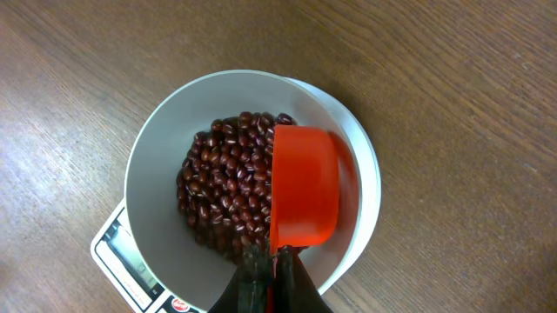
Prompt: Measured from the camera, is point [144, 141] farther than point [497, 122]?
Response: no

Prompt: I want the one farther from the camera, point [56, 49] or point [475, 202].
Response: point [56, 49]

